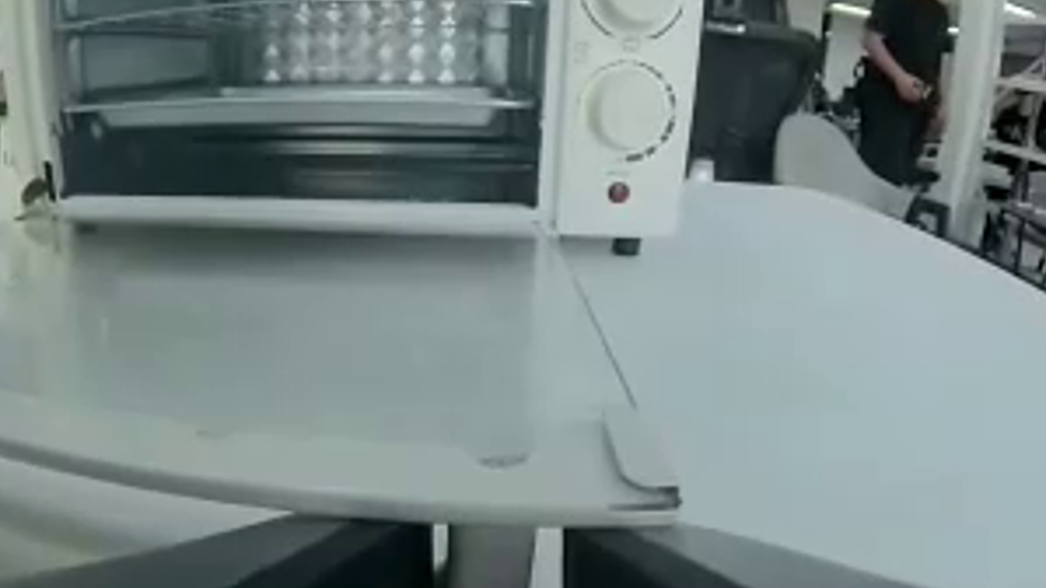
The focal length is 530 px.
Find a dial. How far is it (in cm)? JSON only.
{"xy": [634, 110], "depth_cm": 26.9}
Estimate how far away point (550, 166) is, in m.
0.286
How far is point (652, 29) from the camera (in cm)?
25.3
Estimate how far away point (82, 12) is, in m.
0.289
